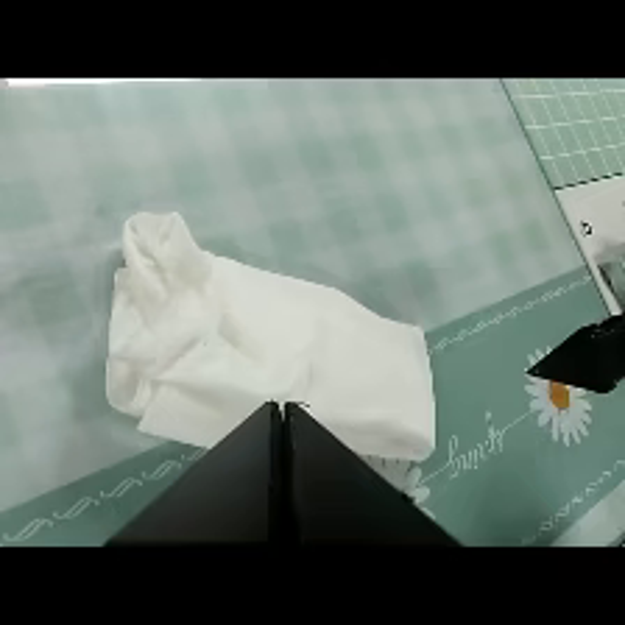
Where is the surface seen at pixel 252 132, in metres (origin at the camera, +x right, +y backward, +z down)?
(-0.039, -0.670, -0.191)

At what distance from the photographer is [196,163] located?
62.1 cm

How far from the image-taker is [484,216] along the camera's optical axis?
837 millimetres

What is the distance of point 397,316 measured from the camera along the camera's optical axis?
2.287 ft

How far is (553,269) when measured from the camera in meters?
0.884

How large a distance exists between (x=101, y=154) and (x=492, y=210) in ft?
1.649

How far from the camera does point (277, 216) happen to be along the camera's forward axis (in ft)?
2.136

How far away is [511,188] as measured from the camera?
89.0 cm

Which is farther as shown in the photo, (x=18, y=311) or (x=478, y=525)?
(x=478, y=525)

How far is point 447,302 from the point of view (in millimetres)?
746

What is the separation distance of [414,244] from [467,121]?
0.244 meters

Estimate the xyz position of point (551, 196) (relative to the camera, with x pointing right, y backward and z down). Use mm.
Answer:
(363, -936, -177)

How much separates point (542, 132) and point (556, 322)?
0.309 meters

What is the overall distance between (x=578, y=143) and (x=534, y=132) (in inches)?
4.15

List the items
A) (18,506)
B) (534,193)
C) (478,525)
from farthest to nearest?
1. (534,193)
2. (478,525)
3. (18,506)

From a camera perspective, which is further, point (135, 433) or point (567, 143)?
point (567, 143)

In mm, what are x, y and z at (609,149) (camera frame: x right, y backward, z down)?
(508, -1070, -278)

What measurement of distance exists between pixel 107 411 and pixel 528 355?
1.679 feet

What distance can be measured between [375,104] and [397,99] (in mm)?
44

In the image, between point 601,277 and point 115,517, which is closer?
point 115,517

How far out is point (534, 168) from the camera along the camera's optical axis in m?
0.933

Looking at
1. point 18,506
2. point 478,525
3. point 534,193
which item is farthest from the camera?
point 534,193

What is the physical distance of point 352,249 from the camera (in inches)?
27.21
